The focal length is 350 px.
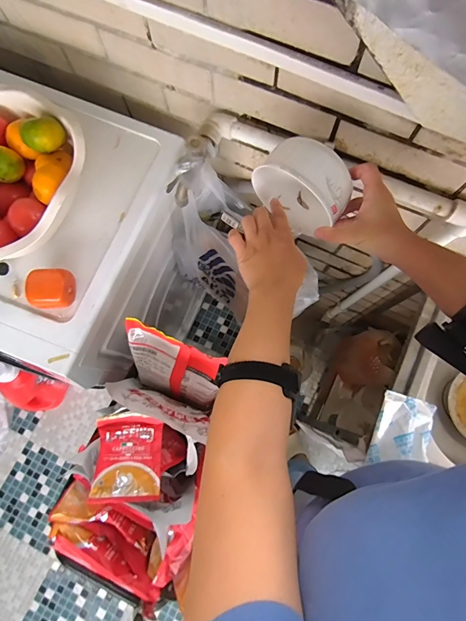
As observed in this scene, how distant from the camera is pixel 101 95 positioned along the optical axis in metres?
0.70

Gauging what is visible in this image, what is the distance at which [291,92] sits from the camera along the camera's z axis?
19.91 inches

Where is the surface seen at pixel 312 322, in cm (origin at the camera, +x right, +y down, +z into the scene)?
(32.4, 5.1, 143.5)

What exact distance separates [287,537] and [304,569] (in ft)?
0.08

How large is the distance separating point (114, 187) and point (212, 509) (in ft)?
1.79

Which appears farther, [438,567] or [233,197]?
[233,197]

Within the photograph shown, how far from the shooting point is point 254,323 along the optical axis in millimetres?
399

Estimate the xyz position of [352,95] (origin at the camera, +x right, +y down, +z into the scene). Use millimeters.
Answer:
(152, -274, 451)

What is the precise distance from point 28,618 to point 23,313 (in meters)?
1.31

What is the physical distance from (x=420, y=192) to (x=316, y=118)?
0.19 metres

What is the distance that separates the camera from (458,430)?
0.75 m

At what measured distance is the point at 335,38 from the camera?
0.41 meters

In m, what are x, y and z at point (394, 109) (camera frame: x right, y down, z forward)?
(0.201, -0.251, 0.441)

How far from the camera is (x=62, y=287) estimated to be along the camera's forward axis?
545mm

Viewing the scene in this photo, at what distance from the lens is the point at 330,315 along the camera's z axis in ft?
3.96

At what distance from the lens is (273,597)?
20.4 centimetres

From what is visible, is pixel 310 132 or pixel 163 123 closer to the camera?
pixel 310 132

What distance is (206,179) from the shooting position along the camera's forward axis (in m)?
0.60

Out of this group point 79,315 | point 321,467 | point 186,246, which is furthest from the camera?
point 321,467

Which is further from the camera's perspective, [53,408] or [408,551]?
[53,408]

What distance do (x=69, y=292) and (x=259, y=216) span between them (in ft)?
1.07

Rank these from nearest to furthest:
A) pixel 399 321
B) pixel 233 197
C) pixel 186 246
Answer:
pixel 233 197, pixel 186 246, pixel 399 321

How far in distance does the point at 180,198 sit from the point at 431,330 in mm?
419
